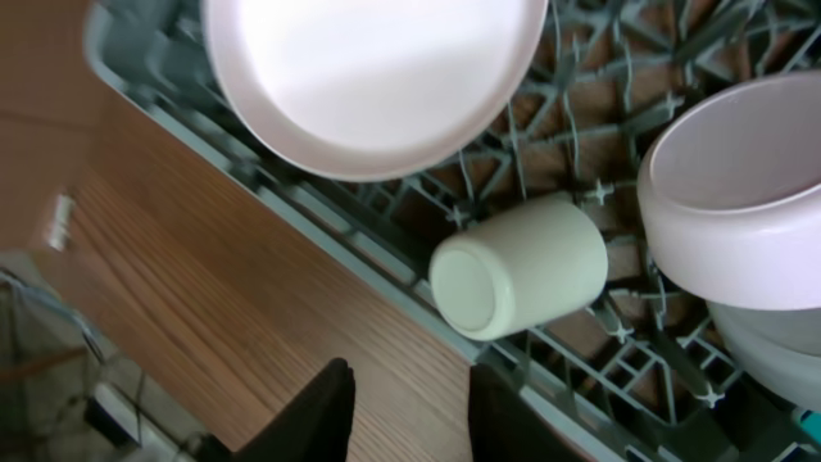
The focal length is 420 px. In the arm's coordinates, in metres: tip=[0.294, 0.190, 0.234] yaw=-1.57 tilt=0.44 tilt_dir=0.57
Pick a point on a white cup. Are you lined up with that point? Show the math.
White cup: pixel (520, 268)
Where the gripper would land: (469, 278)
Offset right in the image ≈ 0.025 m
Offset up in the image ≈ 0.005 m
Image right, in the arm's axes = (cos(yaw), sin(yaw)) = (cos(-1.57), sin(-1.57)) = (0.001, -1.000)
Image up, in the arm's axes = (-sin(yaw), cos(yaw)) = (1.000, 0.001)
Move = offset right × image right + offset up × image up = 0.025 × (0.001, -1.000) + 0.005 × (1.000, 0.001) = (0.005, -0.025) m
Goal = tip + move = (0.294, 0.190) + (0.005, -0.025) = (0.299, 0.165) m
Distance to move = √(0.005² + (-0.025)²) = 0.025 m
Lined up (within 0.02 m)? 0.025 ≥ 0.02, so no
